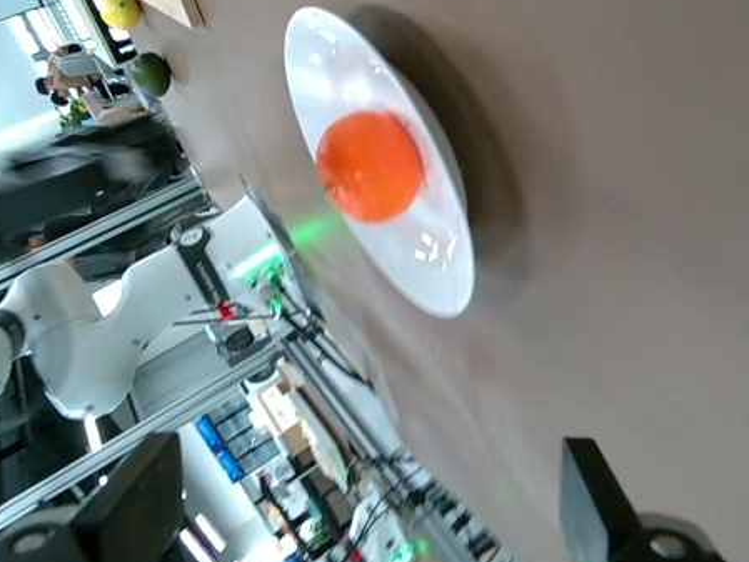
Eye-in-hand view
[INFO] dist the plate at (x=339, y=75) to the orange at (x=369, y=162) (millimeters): 82
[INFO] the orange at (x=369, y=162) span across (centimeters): 6.6
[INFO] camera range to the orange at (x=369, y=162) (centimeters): 39.6
